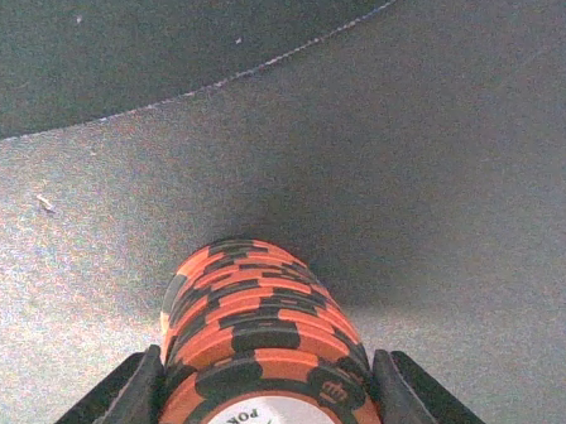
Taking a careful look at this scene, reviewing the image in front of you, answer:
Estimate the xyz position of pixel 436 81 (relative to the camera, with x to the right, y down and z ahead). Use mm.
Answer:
(34, -29, 113)

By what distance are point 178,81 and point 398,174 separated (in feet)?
0.180

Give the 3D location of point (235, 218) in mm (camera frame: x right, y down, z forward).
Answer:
(-11, 2, 118)

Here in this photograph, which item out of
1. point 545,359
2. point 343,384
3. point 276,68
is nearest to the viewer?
point 343,384

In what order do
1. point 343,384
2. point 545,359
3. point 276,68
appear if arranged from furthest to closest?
1. point 545,359
2. point 276,68
3. point 343,384

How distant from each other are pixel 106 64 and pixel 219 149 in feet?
0.100

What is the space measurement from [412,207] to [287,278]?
1.53 inches

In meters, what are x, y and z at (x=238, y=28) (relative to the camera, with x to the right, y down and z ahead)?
(-0.010, -0.039, 0.104)

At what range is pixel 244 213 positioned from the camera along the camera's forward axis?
0.117 m

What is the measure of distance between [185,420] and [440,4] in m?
0.097

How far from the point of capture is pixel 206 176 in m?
0.114

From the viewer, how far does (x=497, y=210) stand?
4.83 inches

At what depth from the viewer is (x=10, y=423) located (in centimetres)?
12.8

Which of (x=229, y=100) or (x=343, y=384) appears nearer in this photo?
(x=343, y=384)

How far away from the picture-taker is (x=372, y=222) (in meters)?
0.121

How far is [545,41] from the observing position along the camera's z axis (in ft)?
0.369

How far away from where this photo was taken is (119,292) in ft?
0.394

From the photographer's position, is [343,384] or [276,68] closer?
[343,384]

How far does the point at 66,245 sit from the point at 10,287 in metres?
0.018

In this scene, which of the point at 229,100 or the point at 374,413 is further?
the point at 229,100

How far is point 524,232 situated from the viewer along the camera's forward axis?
125 millimetres

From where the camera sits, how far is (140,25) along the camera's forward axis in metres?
0.102

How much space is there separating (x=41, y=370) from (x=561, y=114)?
14.3 cm
